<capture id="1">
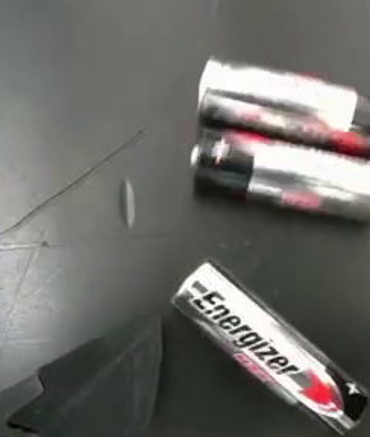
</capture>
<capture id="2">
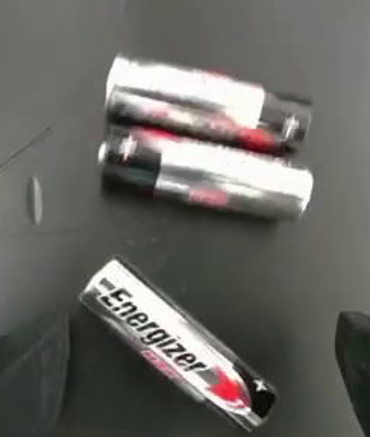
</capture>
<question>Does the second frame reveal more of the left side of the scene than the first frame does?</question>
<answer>No</answer>
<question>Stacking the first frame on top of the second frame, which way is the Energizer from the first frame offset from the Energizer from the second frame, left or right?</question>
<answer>Right</answer>
